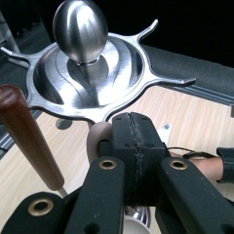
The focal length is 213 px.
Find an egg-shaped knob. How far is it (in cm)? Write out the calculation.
Location: (80, 26)
Edge pixels: (53, 31), (107, 31)
Span in the image = 107 - 53 = 54 px
Real span ≈ 3.2 cm
Depth = focal length · real span / span in the image = 213 · 3.2 / 54 = 12.6 cm
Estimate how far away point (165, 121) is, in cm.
59.8
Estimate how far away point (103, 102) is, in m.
0.131
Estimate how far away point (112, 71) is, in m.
0.142
